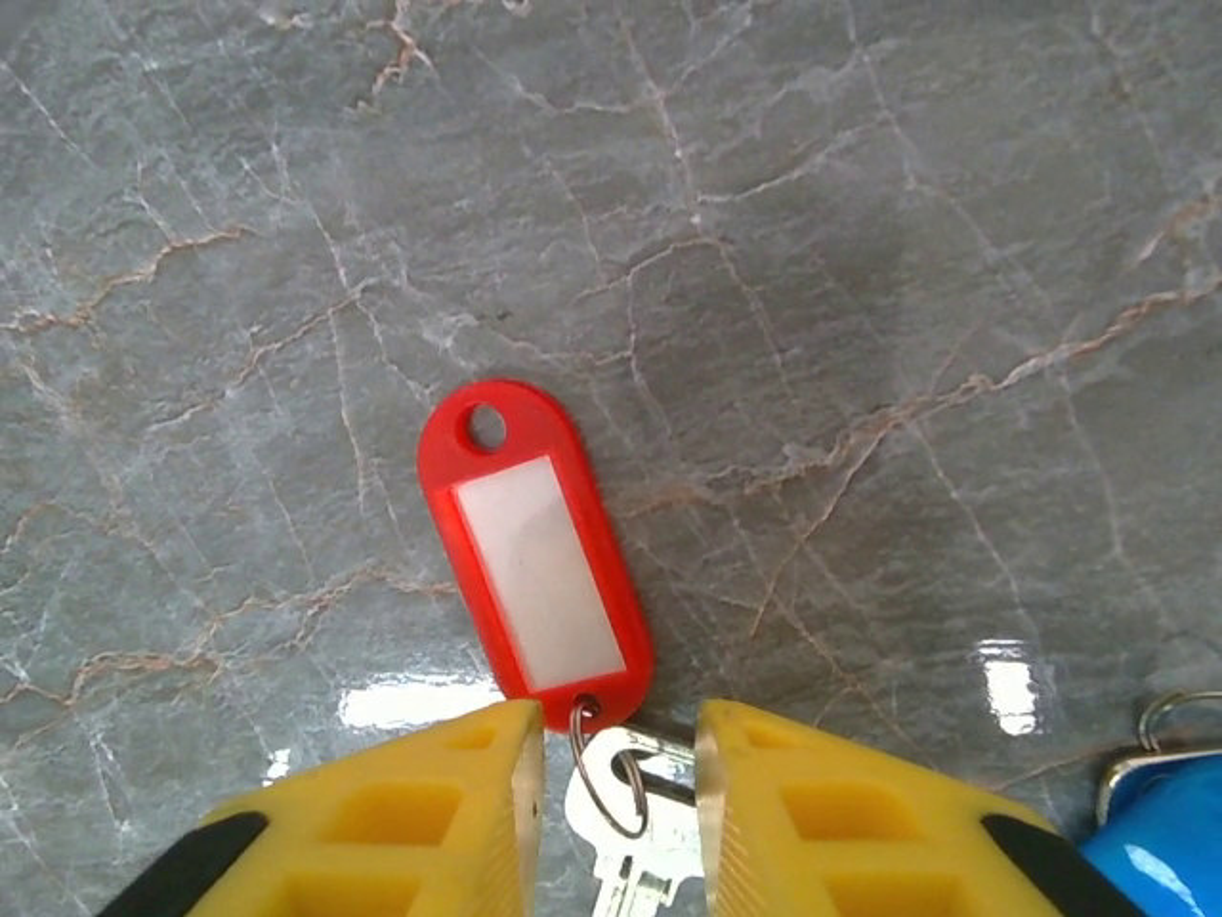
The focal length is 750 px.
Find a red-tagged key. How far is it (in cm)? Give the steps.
Location: (543, 562)
Opposite edges: (472, 385), (601, 729)
Size in the image = √((601 - 472)² + (729 - 385)²) = 367 px
True size ≈ 4.9 cm
Distance from the camera = focal length × true size / size in the image = 750 × 4.9 / 367 = 10.0 cm
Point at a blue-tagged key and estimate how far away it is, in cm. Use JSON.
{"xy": [1158, 839], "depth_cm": 8.5}
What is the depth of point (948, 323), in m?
0.09
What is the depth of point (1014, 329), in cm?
8.4
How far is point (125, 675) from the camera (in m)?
0.12
